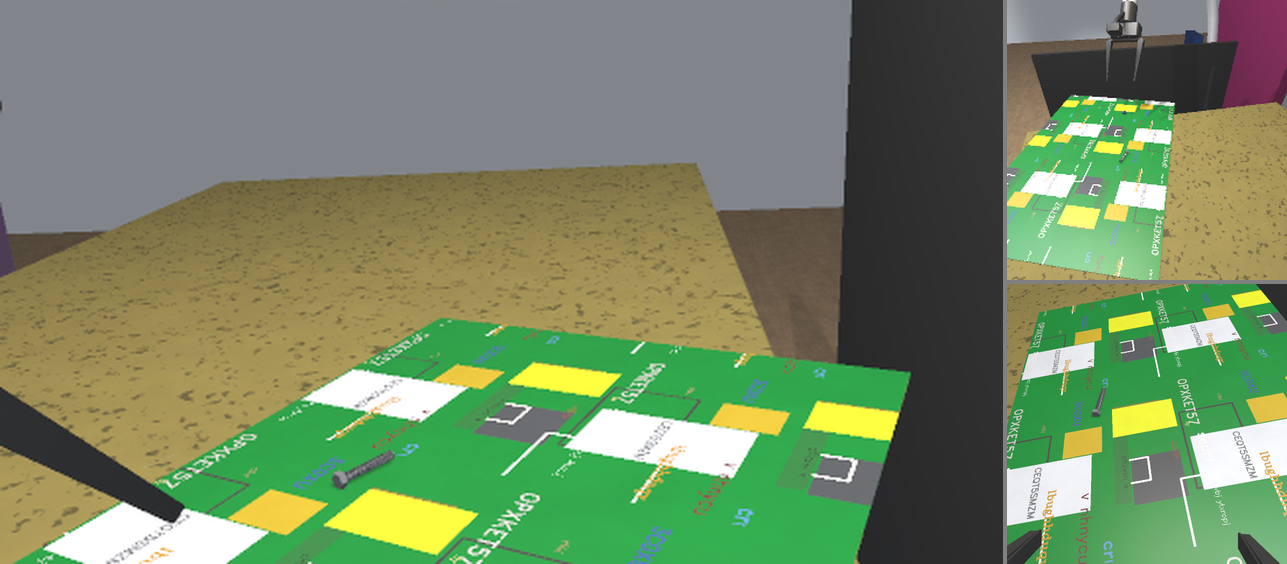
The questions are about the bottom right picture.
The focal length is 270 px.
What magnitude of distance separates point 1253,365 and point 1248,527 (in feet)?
0.677

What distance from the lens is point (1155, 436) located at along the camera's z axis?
294 mm

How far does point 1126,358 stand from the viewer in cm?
38.8

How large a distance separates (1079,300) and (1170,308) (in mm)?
186

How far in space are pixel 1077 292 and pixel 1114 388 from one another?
0.310 m

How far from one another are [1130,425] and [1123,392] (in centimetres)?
5.7

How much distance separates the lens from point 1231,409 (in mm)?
301

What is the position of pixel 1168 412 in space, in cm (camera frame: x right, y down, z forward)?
(2.5, -1.4, 31.4)

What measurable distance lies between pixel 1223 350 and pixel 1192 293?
0.172 meters

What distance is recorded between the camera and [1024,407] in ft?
1.169

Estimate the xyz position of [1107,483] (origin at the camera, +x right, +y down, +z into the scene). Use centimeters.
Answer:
(-3.8, 5.8, 26.8)

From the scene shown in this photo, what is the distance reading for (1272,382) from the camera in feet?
1.039

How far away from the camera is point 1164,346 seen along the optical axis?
394 mm

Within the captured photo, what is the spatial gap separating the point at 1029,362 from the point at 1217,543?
362 millimetres

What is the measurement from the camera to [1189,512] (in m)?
0.237

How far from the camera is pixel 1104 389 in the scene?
0.344m

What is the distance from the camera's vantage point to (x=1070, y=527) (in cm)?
24.6

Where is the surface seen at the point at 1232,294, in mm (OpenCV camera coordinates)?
(146, -220, 456)
